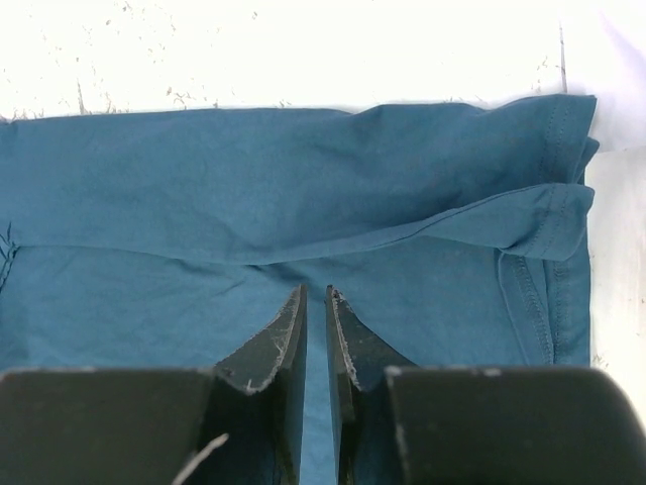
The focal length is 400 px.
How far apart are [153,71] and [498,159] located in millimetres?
246

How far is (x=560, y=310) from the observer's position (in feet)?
0.75

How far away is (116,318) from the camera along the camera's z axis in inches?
12.13

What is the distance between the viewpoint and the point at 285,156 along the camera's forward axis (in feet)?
0.87

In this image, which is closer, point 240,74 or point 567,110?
point 567,110

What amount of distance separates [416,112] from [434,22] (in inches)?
2.17

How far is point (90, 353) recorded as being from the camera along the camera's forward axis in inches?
12.46

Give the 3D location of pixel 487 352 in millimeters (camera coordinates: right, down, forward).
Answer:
(102, 67, 241)

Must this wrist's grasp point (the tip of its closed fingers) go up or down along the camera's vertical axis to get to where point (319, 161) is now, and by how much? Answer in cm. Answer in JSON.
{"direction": "up", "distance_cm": 7.5}

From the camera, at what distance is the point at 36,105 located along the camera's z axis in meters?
0.32

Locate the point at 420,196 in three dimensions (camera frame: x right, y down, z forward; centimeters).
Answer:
(6.0, -2.9, 24.0)

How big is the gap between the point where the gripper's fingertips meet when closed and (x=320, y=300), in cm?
11.8

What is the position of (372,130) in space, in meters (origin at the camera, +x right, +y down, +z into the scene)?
(0.033, -0.071, 0.249)

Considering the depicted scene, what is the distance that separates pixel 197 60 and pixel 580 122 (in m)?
0.25

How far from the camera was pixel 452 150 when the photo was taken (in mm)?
228

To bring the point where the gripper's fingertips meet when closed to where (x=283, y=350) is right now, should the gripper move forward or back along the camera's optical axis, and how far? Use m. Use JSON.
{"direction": "back", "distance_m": 0.047}

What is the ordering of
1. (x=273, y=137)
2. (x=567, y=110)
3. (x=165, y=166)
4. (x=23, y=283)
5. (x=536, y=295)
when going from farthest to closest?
(x=23, y=283) > (x=165, y=166) > (x=273, y=137) > (x=536, y=295) > (x=567, y=110)

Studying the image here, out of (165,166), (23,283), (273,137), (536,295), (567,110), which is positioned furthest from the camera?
(23,283)

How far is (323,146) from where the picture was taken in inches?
10.18

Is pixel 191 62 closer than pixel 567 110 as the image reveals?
No

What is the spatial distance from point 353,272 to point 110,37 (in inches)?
10.02

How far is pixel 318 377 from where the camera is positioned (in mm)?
269

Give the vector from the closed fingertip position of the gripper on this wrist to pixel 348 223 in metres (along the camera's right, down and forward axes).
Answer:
(0.020, -0.034, 0.108)

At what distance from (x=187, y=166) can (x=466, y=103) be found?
0.19m

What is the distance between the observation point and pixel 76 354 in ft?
1.05

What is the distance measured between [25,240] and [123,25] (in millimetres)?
192
